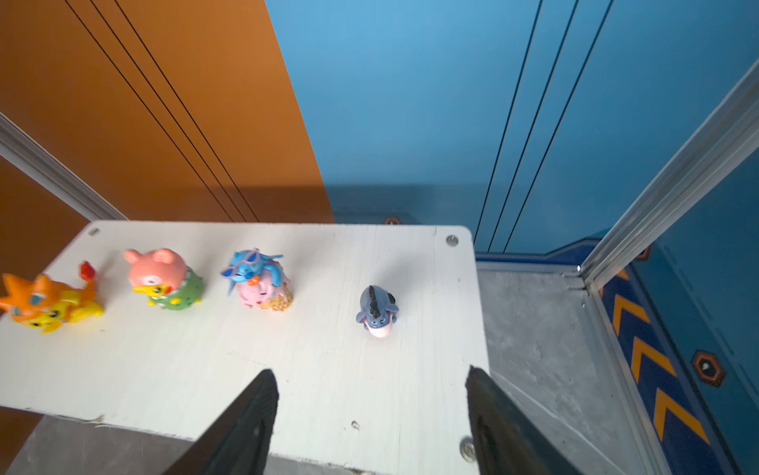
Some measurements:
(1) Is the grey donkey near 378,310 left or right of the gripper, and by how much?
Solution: right: 0.3 cm
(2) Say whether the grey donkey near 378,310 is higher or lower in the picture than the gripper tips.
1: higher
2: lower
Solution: 1: higher
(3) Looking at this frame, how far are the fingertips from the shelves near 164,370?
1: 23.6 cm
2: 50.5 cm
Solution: 1: 23.6 cm
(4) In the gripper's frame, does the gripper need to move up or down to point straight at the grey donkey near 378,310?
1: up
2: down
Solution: 2: down
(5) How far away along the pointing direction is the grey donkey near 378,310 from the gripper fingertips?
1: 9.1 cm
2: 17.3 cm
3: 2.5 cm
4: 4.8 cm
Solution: 1: 9.1 cm
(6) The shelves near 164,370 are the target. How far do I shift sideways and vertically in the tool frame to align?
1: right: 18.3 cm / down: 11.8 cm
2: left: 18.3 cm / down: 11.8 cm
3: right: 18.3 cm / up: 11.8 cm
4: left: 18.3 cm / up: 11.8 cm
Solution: 2: left: 18.3 cm / down: 11.8 cm
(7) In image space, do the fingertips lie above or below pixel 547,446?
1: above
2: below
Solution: 1: above
